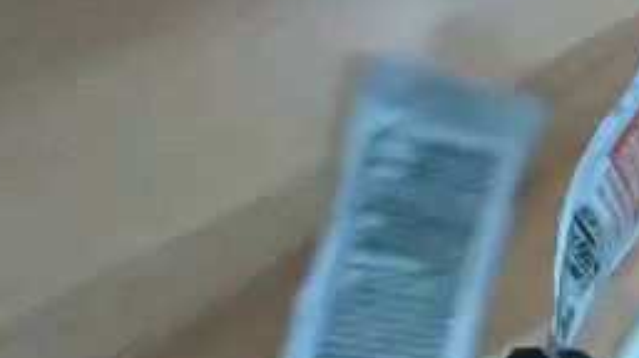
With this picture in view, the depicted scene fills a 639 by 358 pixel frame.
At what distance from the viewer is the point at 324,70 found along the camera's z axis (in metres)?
0.124

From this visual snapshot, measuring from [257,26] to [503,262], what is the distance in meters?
0.056

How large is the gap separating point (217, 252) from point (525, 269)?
0.174 ft

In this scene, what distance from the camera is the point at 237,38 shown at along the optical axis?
119 mm

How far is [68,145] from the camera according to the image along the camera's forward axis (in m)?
0.115

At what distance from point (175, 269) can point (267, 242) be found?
14mm

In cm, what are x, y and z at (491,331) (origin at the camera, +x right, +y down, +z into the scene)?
(3.0, 2.7, 13.7)

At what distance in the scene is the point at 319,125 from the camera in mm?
124

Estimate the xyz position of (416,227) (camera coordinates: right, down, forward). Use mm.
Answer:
(16, 8, 128)

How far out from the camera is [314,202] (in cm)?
12.5

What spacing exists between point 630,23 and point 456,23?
3.4cm

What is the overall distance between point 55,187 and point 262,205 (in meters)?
0.027

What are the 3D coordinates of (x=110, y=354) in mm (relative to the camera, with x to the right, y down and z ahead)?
(-29, 25, 120)

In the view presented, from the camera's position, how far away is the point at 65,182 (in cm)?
11.6

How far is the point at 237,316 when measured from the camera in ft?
0.408

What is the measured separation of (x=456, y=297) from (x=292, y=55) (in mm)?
46

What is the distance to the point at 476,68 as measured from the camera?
0.130 m

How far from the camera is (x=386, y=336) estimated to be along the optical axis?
128mm
